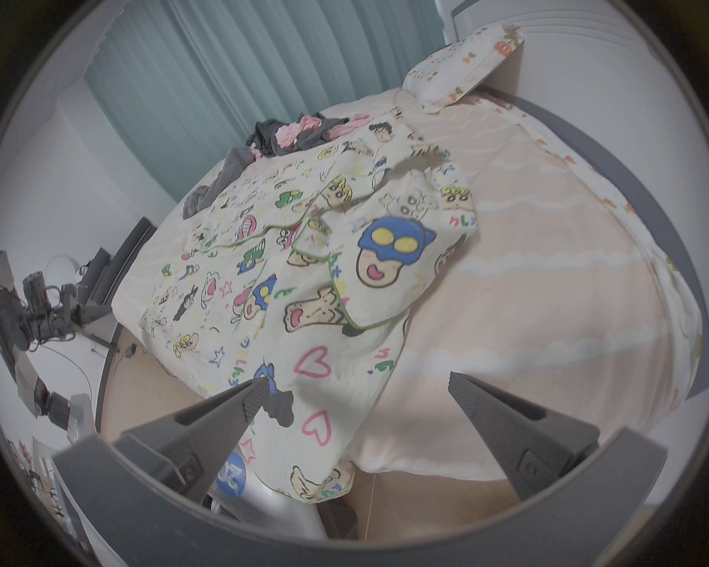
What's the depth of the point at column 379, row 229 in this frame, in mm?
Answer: ~130 millimeters
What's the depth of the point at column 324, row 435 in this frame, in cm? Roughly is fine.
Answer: ~11 centimeters
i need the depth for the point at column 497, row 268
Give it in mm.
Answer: ~126 millimeters
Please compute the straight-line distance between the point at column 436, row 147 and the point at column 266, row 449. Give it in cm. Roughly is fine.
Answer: ~35 centimeters
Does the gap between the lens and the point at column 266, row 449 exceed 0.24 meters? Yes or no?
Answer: No
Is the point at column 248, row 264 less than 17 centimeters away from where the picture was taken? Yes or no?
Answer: No
